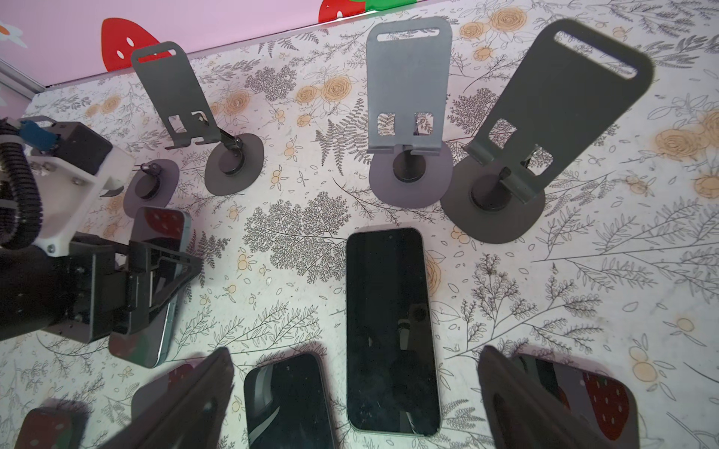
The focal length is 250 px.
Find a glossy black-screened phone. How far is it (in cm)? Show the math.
Location: (393, 393)
Endpoints: (346, 338), (431, 330)
Size in pixels = √((431 − 346)² + (338 − 330)²) = 85 px
Actual size ≈ 7.0 cm
Distance = focal length × actual size / size in pixels = 250 × 7.0 / 85 = 20.6 cm
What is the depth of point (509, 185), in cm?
17.4
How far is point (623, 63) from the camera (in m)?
0.12
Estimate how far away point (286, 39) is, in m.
0.38
